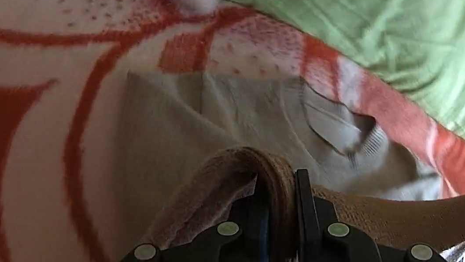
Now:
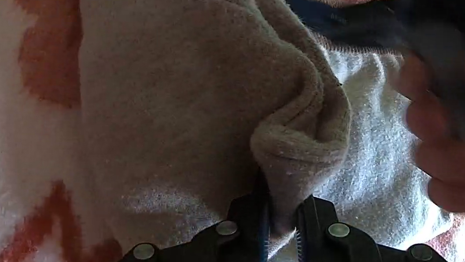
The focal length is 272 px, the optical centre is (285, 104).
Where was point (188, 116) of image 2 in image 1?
hidden
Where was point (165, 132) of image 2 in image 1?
hidden
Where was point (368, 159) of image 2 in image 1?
hidden
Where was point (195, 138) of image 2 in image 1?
hidden
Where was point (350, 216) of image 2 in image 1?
out of view
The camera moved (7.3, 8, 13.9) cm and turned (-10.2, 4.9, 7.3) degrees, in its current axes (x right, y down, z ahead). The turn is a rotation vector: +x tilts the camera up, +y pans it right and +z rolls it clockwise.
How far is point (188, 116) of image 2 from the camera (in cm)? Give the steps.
Match in image 1: hidden, so can't triangulate
Estimated depth: about 11.4 cm
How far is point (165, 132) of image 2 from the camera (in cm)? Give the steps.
Match in image 1: hidden, so can't triangulate
Estimated depth: about 11.1 cm
